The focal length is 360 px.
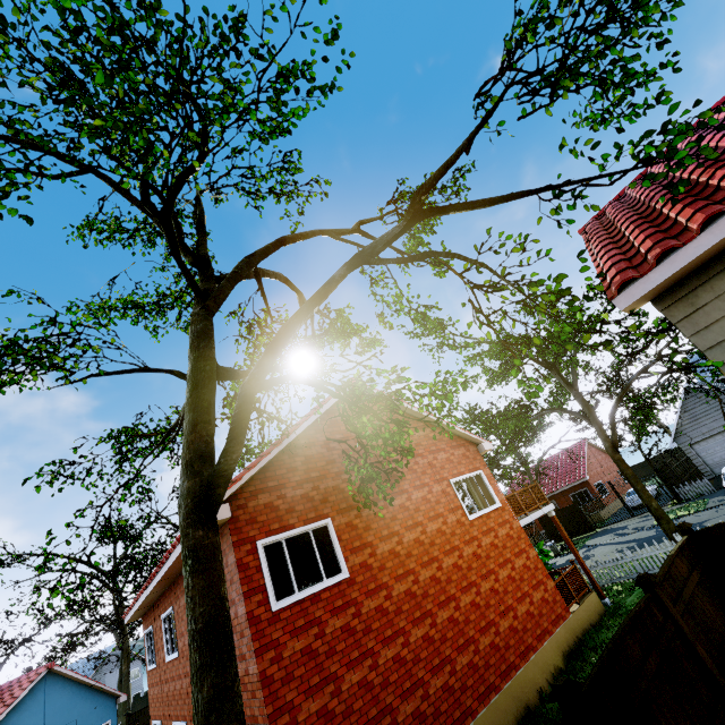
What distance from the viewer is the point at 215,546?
5.37 m

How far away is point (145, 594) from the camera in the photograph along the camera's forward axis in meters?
12.2

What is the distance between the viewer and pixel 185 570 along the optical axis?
16.8ft

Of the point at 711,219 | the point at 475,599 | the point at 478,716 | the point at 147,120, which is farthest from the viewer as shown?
the point at 475,599

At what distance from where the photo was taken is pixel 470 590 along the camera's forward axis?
1033cm

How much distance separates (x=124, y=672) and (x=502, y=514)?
166ft

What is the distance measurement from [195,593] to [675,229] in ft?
27.7

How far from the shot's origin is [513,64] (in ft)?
19.0

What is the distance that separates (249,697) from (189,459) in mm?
5163

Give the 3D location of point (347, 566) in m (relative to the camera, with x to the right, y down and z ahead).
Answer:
(-0.37, 5.00, 8.87)

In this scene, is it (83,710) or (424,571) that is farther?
(83,710)

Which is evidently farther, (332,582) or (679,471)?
(679,471)

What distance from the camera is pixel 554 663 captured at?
10336 millimetres

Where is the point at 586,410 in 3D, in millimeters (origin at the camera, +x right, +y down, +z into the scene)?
(11437, 2461, 18531)

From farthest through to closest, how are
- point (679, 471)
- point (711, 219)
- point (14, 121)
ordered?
1. point (679, 471)
2. point (14, 121)
3. point (711, 219)

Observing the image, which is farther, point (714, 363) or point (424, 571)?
point (424, 571)

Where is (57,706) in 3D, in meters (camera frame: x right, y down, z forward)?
(-17.62, 19.84, 20.92)

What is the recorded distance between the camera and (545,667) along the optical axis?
33.1 ft

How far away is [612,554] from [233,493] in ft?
76.3

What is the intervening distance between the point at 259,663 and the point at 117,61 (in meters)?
10.9

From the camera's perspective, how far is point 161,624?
13055mm

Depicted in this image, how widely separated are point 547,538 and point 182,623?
105 ft

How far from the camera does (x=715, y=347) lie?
4.84 metres
